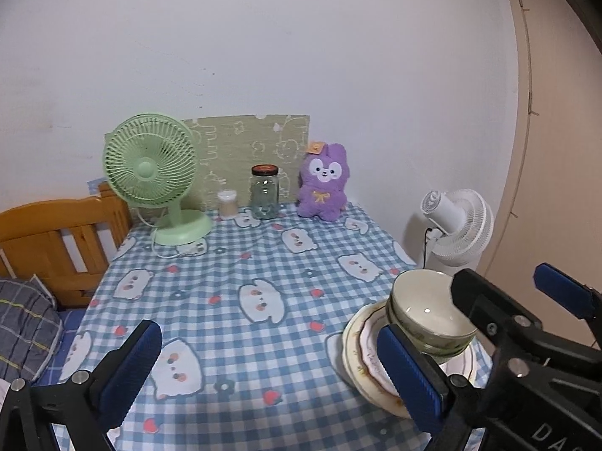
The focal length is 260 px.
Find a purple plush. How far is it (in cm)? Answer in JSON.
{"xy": [324, 173], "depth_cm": 67.7}
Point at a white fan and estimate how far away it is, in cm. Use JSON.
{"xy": [462, 218], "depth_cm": 69.7}
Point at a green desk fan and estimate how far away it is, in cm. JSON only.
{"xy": [149, 152], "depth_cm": 44.5}
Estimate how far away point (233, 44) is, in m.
0.527
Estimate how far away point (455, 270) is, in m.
1.152
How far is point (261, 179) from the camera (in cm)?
66.2
